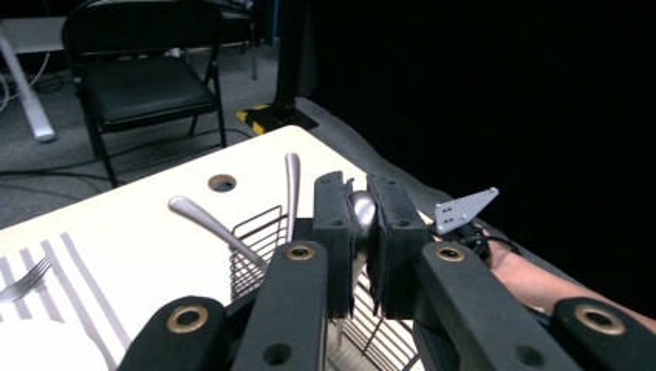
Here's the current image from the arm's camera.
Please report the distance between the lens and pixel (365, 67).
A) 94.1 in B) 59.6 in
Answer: B) 59.6 in
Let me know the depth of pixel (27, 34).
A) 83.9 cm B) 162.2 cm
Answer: B) 162.2 cm
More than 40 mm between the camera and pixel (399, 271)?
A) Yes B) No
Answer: A) Yes
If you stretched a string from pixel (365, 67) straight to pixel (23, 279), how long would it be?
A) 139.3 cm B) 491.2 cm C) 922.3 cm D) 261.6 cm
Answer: A) 139.3 cm
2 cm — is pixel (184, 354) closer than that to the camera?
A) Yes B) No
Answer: B) No
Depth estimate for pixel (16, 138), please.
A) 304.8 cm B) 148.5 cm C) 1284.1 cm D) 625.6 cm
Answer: B) 148.5 cm
